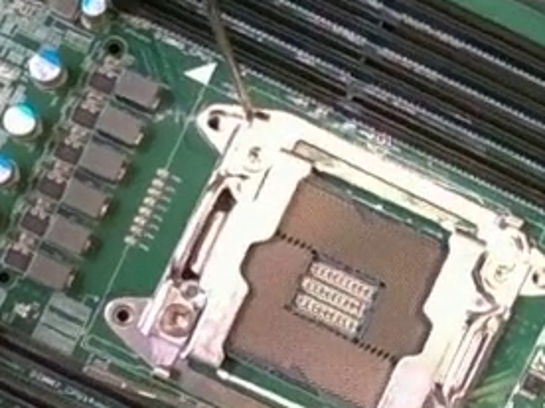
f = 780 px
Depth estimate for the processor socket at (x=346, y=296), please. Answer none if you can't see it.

0.209m

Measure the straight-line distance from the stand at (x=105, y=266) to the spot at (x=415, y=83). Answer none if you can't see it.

none

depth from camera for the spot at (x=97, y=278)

0.199m

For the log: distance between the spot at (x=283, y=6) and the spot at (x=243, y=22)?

0.011m

